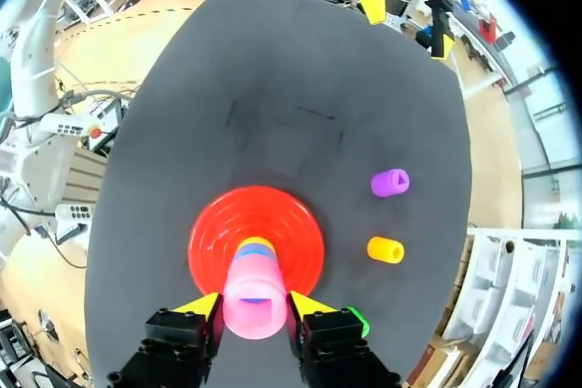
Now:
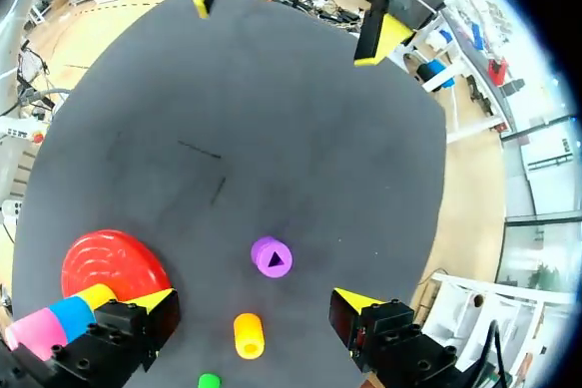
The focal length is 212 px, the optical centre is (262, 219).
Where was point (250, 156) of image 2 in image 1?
[353, 116]
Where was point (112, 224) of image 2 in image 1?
[248, 182]
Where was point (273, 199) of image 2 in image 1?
[376, 145]
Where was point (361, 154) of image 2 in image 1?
[416, 111]
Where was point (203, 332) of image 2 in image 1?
[347, 261]
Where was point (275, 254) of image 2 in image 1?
[399, 176]
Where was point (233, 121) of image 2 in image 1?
[333, 92]
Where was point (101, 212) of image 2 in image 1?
[232, 173]
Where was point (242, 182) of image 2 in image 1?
[354, 134]
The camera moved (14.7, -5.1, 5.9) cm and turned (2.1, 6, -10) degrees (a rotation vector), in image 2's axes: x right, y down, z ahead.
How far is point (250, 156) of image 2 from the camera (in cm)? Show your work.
Match in image 1: (353, 116)
Lens distortion: too large to triangulate
Estimated depth ≈ 23.2 cm
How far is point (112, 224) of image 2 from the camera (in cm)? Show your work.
Match in image 1: (248, 182)
Lens distortion: too large to triangulate
Estimated depth ≈ 21.4 cm
